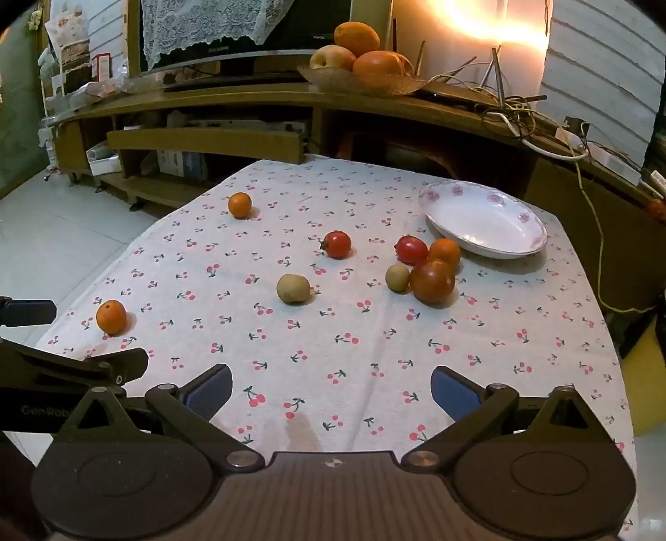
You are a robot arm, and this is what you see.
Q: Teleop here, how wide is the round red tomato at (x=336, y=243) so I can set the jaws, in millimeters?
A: 30 mm
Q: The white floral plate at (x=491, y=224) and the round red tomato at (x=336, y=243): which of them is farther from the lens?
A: the white floral plate
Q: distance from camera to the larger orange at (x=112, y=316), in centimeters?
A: 22.0 cm
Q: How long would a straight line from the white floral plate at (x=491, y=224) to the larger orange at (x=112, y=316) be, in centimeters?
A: 46.3 cm
